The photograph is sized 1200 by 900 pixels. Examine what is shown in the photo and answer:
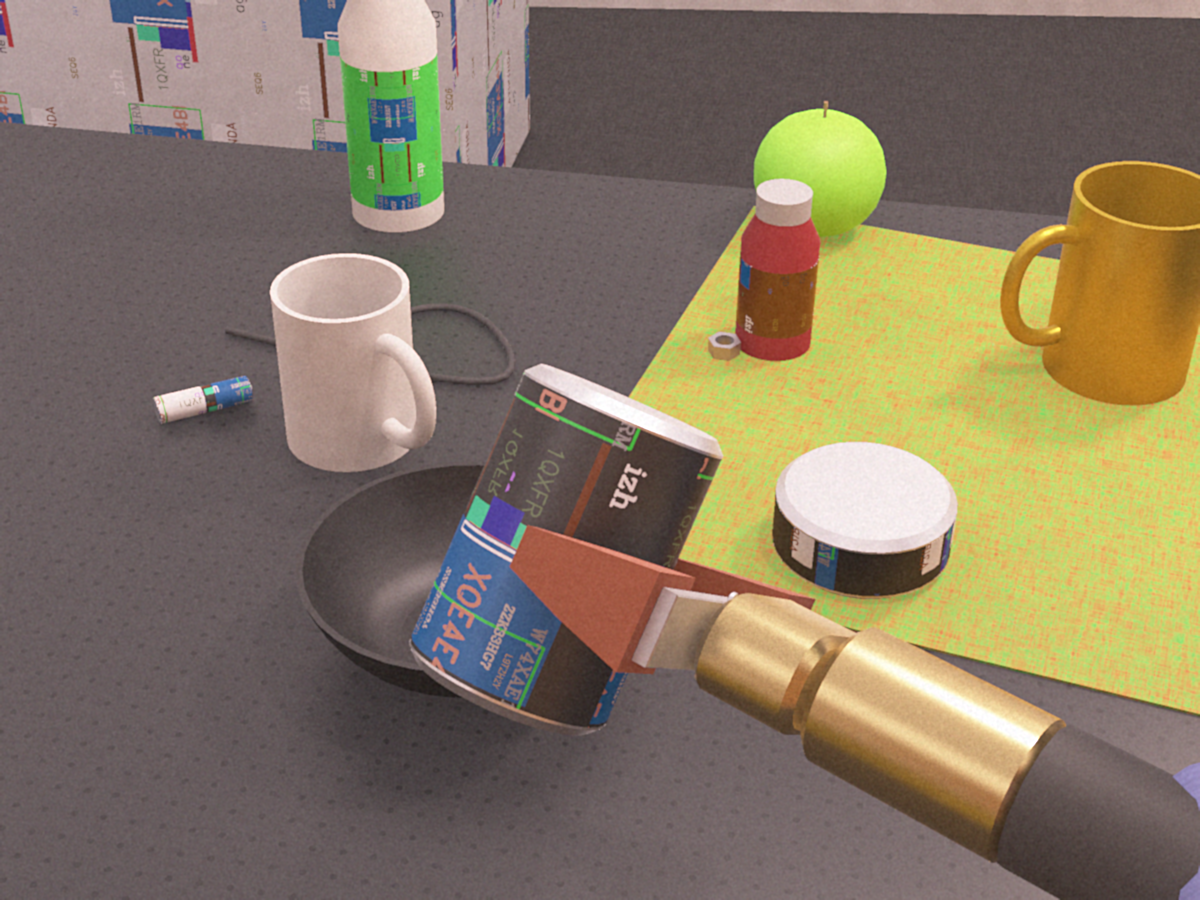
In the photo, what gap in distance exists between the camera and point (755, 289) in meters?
0.94

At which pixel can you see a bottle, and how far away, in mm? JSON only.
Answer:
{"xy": [778, 273], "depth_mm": 934}

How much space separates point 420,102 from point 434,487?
33.4 cm

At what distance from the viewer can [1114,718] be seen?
2.423 ft

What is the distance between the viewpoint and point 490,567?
0.56 m

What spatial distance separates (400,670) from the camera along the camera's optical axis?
695 millimetres

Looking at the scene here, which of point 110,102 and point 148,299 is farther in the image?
point 110,102

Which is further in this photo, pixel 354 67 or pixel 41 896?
pixel 354 67

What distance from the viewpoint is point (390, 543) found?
2.615ft

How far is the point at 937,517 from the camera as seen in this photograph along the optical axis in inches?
31.20

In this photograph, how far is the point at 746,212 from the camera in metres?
1.12

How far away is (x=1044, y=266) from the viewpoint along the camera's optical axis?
105.9 centimetres

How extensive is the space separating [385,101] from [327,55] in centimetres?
149.9

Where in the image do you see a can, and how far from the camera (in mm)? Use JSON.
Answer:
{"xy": [863, 520], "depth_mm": 790}

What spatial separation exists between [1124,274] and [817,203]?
0.703 ft

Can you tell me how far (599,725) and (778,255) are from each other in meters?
0.41

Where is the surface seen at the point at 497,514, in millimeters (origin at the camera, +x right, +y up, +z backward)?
(-34, -21, -568)

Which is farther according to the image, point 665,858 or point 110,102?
point 110,102

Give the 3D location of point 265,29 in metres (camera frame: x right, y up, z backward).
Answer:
(-0.479, 0.602, -2.464)
